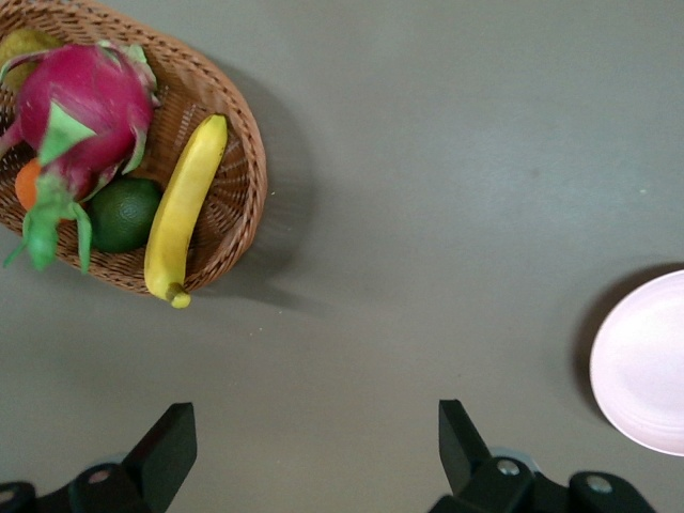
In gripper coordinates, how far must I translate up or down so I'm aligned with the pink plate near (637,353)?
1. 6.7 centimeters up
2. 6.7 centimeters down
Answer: 2
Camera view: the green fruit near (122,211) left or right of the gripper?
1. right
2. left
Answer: 2
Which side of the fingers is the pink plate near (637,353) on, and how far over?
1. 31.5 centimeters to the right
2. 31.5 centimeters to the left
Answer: 1
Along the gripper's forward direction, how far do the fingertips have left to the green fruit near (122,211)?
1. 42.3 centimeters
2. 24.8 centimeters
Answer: 2
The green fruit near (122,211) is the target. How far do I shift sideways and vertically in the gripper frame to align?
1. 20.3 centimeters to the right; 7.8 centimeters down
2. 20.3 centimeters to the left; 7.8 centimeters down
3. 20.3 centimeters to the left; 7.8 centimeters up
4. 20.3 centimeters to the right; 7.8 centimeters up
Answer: 3
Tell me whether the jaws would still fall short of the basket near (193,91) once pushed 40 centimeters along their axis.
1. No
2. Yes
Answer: 1
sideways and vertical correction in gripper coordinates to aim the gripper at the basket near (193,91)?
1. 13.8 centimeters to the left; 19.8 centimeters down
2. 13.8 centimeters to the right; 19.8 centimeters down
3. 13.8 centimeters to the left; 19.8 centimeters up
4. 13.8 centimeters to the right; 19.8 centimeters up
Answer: 3
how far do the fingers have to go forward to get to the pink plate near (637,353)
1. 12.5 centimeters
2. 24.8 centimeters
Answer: 2
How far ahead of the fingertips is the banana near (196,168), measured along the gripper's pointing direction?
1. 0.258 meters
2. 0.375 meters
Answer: 1
